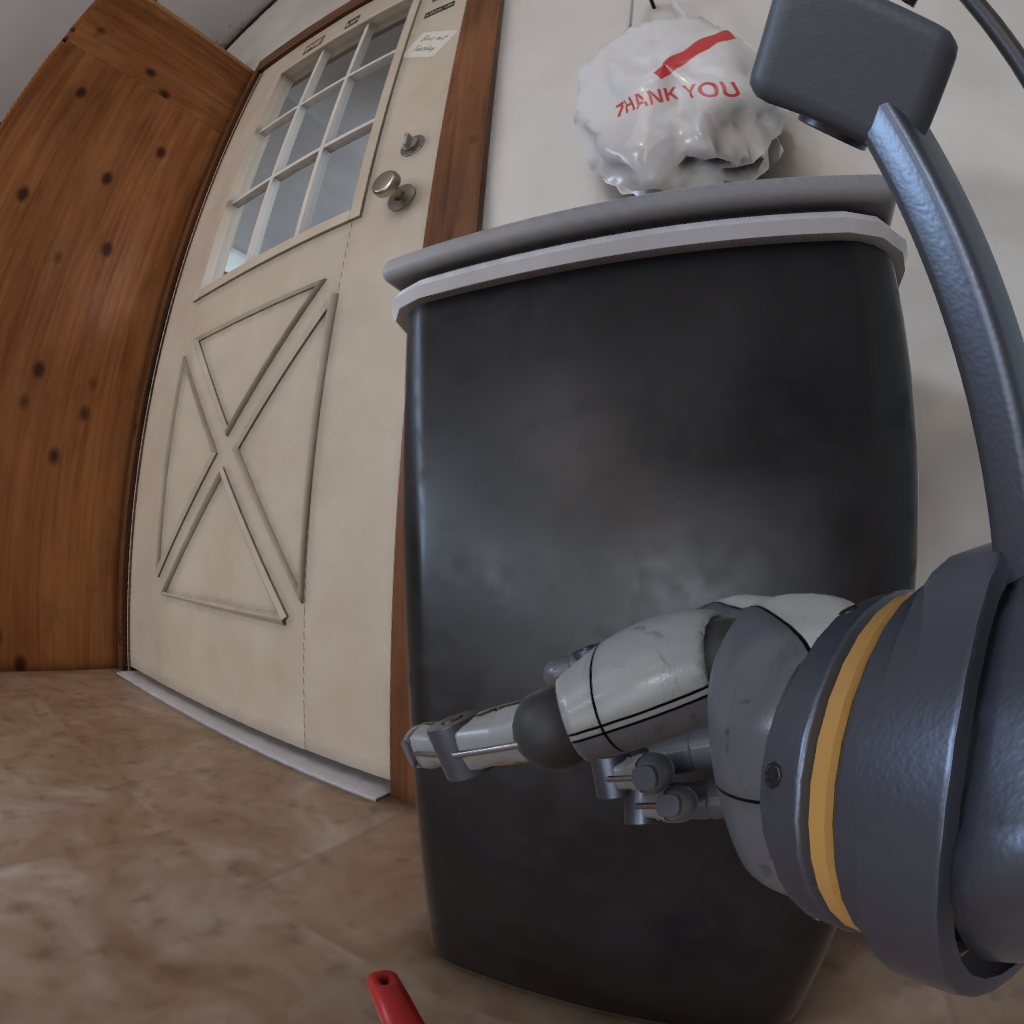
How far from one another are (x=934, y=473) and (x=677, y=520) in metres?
0.39

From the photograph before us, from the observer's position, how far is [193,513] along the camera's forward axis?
0.97 metres

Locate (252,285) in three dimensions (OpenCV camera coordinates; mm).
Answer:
(-565, -493, 982)

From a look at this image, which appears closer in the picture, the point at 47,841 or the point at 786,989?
the point at 786,989

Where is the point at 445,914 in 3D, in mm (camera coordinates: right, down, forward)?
(-50, 304, 316)

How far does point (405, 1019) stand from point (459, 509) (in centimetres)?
31.4

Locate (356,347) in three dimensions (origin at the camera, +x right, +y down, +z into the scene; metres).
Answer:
(-0.249, -0.264, 0.795)

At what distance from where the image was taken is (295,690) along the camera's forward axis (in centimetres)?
77.2

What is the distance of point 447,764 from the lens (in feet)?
0.46

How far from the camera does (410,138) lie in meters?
0.80

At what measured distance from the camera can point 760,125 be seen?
458mm

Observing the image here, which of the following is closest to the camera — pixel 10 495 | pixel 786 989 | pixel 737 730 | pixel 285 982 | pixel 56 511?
pixel 737 730

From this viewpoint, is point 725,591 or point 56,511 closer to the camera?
point 725,591

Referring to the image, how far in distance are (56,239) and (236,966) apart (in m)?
1.54

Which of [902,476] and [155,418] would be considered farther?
[155,418]

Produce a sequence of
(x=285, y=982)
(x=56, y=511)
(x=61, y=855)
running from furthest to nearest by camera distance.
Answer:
1. (x=56, y=511)
2. (x=61, y=855)
3. (x=285, y=982)

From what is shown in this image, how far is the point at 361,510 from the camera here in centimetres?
74.4

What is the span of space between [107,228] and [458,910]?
165.8 cm

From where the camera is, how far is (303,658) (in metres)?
0.77

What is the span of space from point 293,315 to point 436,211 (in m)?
0.34

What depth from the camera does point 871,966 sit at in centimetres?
24.2

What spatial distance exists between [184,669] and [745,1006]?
43.89 inches

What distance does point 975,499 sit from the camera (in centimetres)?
40.0
